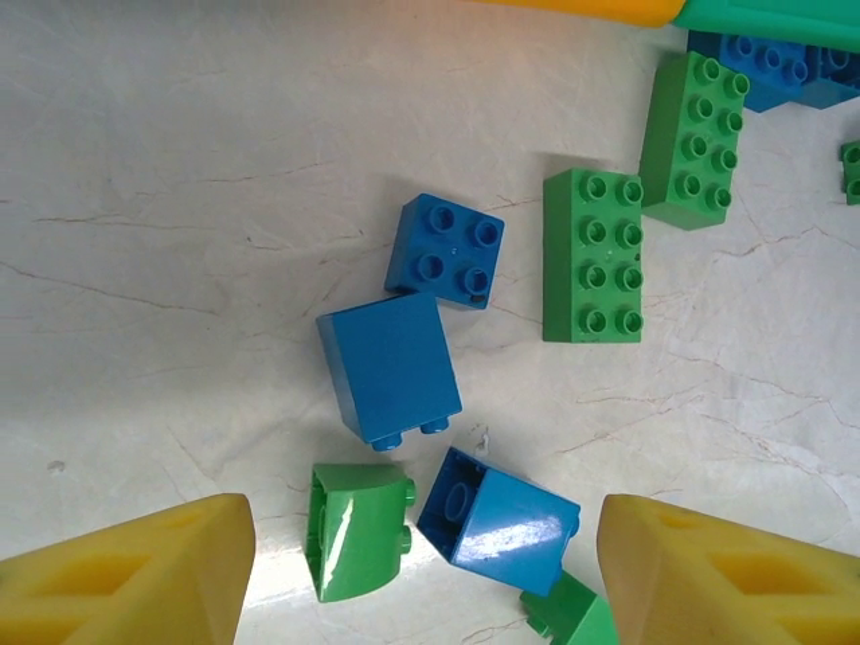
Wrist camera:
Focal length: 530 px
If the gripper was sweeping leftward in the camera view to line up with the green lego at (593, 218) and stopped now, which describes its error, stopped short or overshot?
overshot
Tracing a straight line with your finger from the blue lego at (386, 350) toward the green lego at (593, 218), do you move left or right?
right
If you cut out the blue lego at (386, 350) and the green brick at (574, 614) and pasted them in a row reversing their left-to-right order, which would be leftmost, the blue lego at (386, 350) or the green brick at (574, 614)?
the green brick
